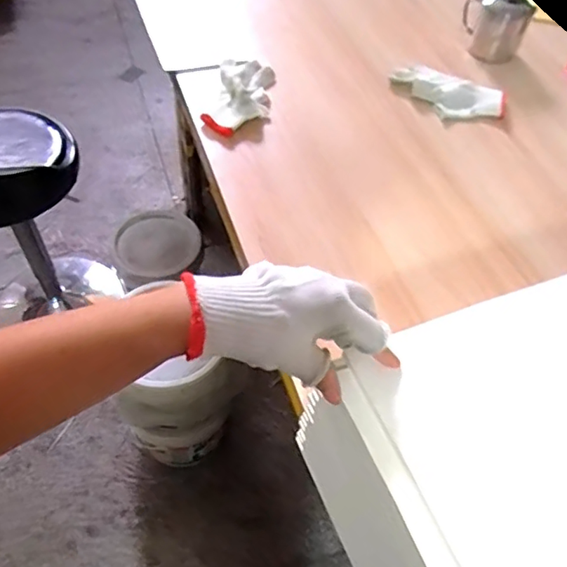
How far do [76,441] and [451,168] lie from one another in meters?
1.094

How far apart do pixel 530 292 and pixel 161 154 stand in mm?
1747

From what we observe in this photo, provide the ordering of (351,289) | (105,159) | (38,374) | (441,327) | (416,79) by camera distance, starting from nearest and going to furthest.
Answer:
(38,374) < (351,289) < (441,327) < (416,79) < (105,159)

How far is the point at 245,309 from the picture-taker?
0.356 metres

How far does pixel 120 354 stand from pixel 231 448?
1116mm

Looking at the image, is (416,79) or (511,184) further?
(416,79)

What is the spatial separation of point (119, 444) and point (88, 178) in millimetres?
988

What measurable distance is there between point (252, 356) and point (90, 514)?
1.125 metres

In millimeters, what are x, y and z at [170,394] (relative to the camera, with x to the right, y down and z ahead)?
(-209, 205, 1009)

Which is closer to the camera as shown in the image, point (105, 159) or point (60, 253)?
point (60, 253)

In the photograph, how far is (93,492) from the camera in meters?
1.312

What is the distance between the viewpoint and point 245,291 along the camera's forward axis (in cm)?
36.3

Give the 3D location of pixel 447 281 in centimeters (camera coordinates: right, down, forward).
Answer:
(22.0, -0.3, 75.4)

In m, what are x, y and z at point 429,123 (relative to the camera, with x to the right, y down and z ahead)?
(0.239, -0.261, 0.929)

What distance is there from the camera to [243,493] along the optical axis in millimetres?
1342

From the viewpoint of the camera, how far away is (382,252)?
30.77 inches

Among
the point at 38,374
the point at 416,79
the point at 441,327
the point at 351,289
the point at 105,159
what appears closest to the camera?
the point at 38,374

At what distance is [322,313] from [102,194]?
169.4 cm

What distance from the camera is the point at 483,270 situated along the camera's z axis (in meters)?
0.765

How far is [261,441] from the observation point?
140.4 centimetres

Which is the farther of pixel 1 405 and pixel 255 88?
pixel 255 88

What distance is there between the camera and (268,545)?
126.7 centimetres

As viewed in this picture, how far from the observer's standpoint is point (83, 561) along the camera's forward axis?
47.85 inches
